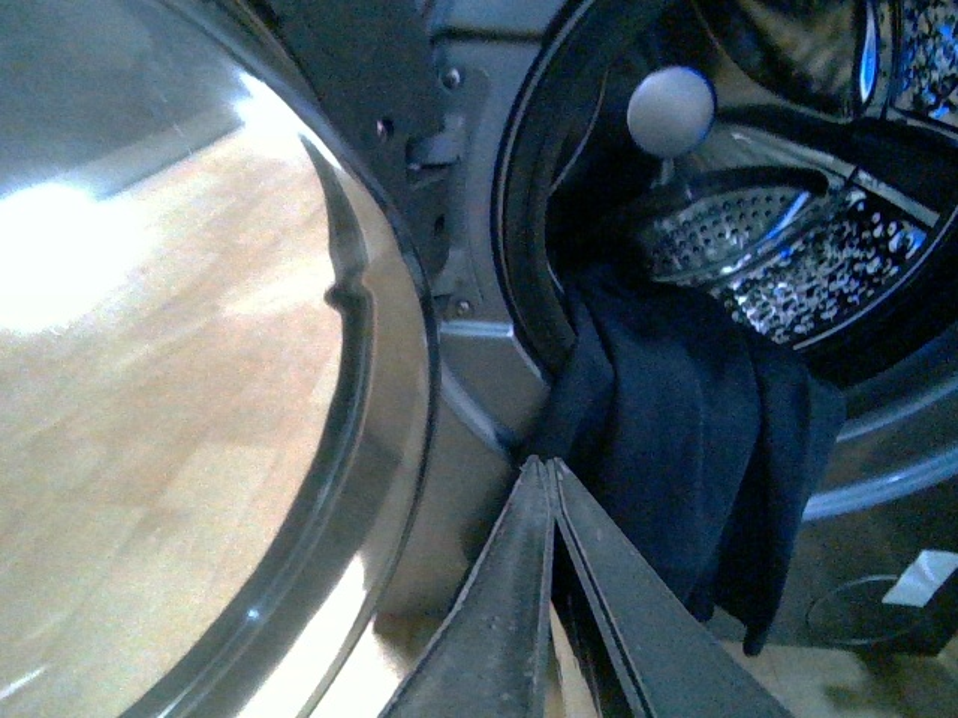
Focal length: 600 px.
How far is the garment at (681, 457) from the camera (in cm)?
48.1
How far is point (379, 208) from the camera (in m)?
0.186
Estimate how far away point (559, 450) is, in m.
0.480
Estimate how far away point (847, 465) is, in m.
0.485
